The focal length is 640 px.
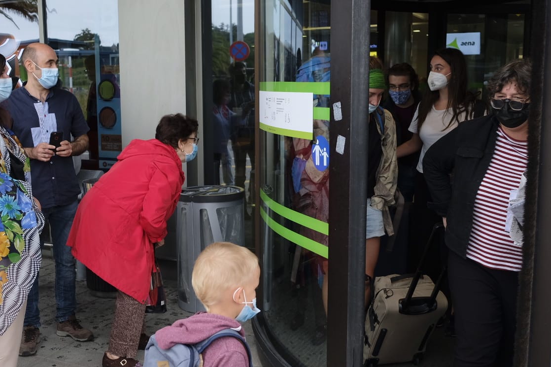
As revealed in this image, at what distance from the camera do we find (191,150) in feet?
13.8

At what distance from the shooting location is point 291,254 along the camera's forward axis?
3.65m

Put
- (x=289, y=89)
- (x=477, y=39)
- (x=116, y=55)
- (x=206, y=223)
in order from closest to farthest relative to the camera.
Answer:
(x=289, y=89), (x=206, y=223), (x=116, y=55), (x=477, y=39)

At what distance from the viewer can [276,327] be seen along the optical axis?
154 inches

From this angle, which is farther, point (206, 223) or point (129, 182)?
point (206, 223)

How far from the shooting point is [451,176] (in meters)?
3.27

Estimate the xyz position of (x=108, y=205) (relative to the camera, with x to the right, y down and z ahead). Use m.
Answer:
(-1.01, 0.13, 3.83)

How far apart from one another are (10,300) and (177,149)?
1532 millimetres

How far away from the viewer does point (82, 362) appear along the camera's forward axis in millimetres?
4150

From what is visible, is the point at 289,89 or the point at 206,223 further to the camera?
the point at 206,223

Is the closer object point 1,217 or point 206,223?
point 1,217

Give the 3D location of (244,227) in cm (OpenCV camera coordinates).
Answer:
(-26, 37, 532)

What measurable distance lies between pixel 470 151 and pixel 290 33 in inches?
44.6

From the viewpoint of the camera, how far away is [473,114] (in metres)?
4.54

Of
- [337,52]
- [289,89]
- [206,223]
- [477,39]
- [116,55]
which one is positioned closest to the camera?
[337,52]

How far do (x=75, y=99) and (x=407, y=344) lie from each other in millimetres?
2906

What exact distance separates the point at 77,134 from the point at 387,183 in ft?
7.66

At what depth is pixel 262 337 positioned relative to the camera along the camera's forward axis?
4.02 meters

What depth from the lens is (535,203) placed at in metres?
2.27

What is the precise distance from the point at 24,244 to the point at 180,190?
113 centimetres

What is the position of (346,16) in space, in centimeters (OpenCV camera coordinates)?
(30, -73, 285)

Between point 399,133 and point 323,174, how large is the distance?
7.65ft

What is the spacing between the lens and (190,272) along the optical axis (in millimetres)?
5078
